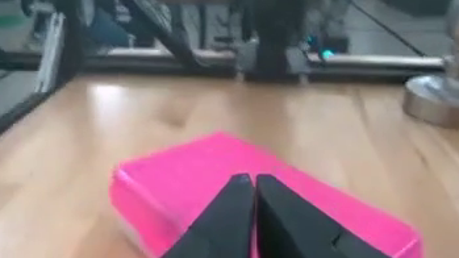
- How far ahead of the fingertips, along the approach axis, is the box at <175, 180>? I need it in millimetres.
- 193 millimetres
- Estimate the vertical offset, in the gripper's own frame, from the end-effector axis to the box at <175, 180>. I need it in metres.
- down: 0.097 metres
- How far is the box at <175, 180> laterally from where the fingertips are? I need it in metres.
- left: 0.040 metres
